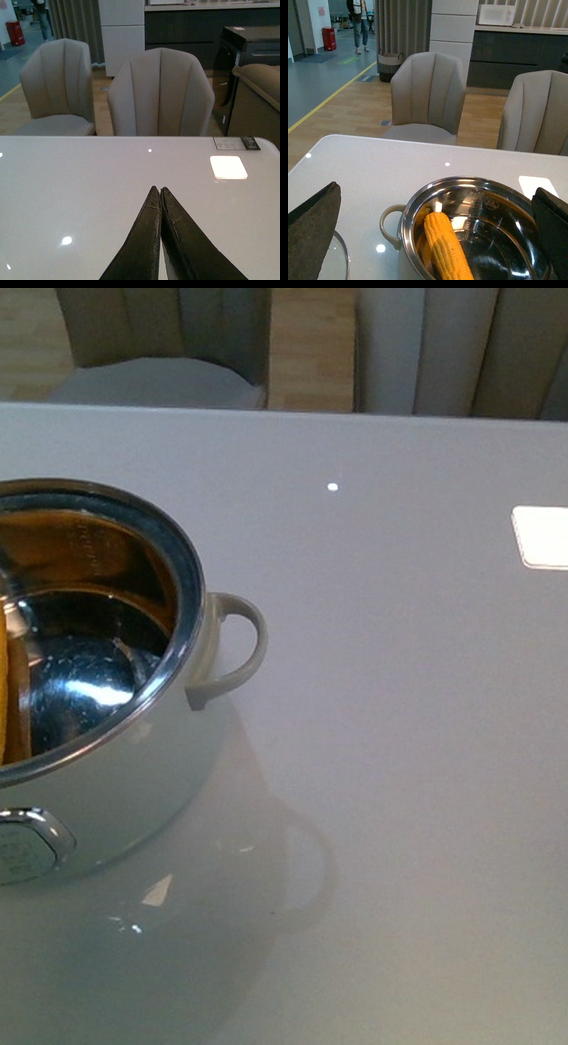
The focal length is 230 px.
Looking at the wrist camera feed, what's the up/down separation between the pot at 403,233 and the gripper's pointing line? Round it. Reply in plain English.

Target offset 22 centimetres down.

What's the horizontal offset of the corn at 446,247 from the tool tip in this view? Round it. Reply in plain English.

For the corn at 446,247: 4 centimetres to the right.

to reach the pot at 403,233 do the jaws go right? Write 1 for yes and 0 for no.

0

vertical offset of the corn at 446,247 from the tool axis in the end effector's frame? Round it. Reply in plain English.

That's 25 centimetres down, gripper frame.

